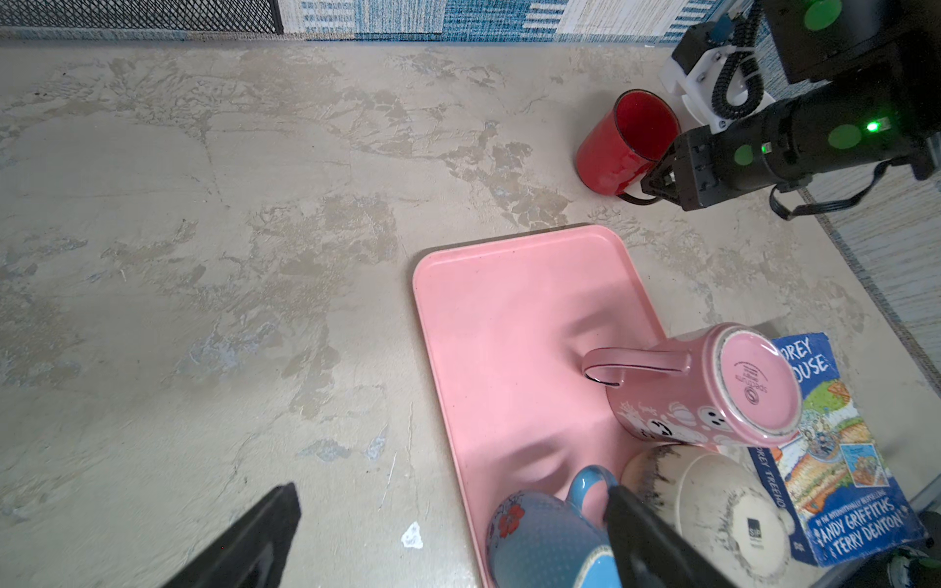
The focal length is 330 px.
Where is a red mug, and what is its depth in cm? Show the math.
Pixel: (652, 131)
Endpoints: (599, 122), (652, 165)
Size in pixels = √((652 - 599)² + (165 - 122)²) = 68 px
True size ≈ 7.7 cm
Depth = focal length · true size / size in pixels = 330 · 7.7 / 68 = 37.4 cm
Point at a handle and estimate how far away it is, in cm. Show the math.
Pixel: (606, 364)
Endpoints: (581, 367), (689, 367)
Size in pixels = 689 - 581 = 108 px
True size ≈ 9.1 cm
Depth = focal length · true size / size in pixels = 330 · 9.1 / 108 = 27.8 cm
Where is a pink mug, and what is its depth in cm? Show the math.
Pixel: (707, 388)
Endpoints: (690, 443), (694, 332)
Size in pixels = √((694 - 690)² + (443 - 332)²) = 111 px
True size ≈ 8.5 cm
Depth = focal length · true size / size in pixels = 330 · 8.5 / 111 = 25.3 cm
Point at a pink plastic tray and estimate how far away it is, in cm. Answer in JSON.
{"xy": [521, 303], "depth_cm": 35.6}
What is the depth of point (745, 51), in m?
0.290
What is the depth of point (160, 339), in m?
0.274
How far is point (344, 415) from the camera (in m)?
0.284
